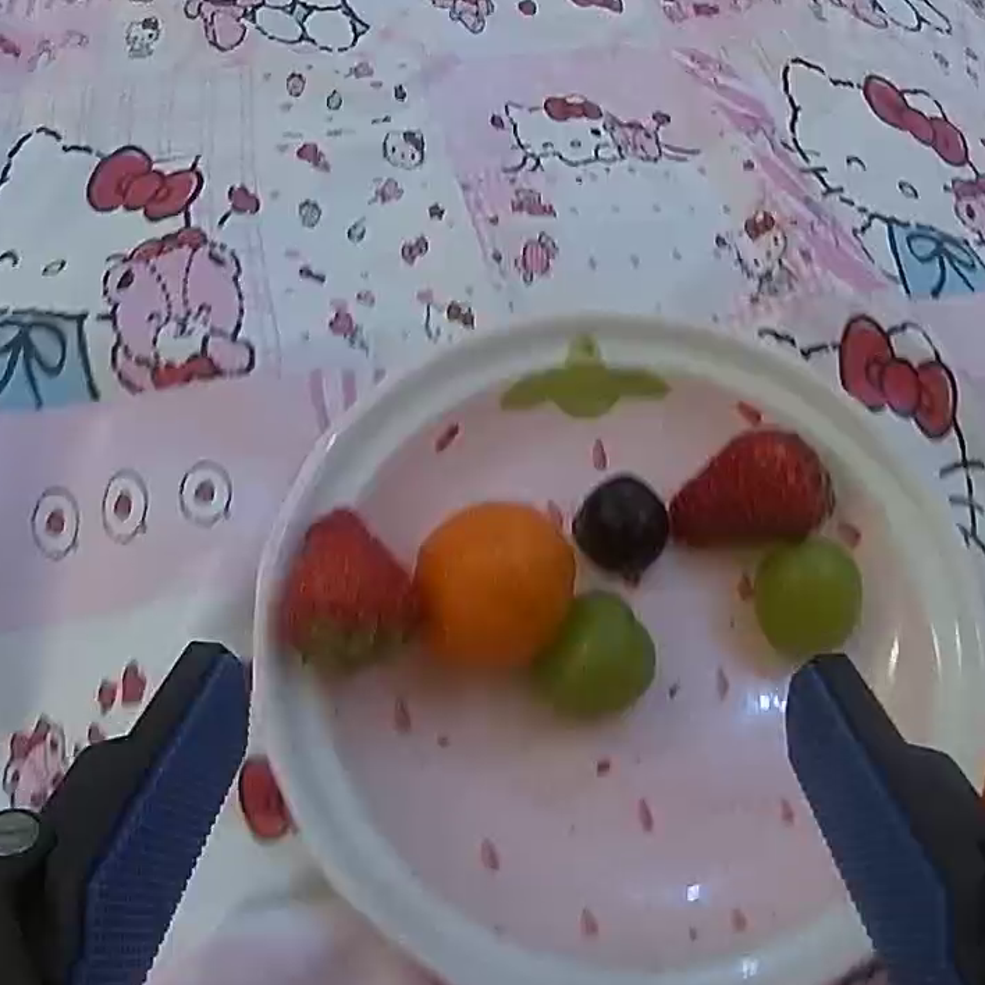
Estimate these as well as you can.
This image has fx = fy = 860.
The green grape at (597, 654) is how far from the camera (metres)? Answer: 0.202
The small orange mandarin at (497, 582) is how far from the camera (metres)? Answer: 0.197
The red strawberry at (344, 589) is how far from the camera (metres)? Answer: 0.186
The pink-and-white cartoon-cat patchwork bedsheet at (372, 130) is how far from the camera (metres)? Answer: 0.304
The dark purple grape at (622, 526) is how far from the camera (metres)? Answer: 0.235
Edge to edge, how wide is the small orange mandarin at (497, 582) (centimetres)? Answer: 3.8
